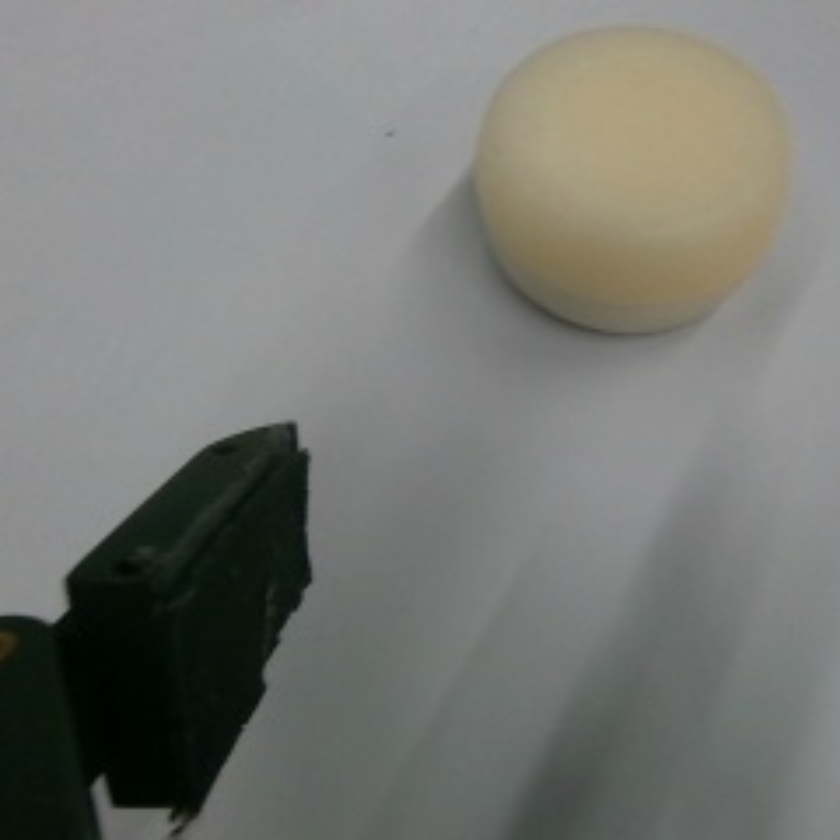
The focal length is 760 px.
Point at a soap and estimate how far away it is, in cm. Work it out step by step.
Pixel: (635, 173)
Edges: (474, 182), (789, 182)
Apparent size = 789 - 474 = 315 px
Real size ≈ 6.4 cm
Depth = focal length · real size / apparent size = 760 · 6.4 / 315 = 15.4 cm
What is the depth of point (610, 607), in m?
0.15
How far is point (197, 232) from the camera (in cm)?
18.7
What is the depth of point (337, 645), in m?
0.14
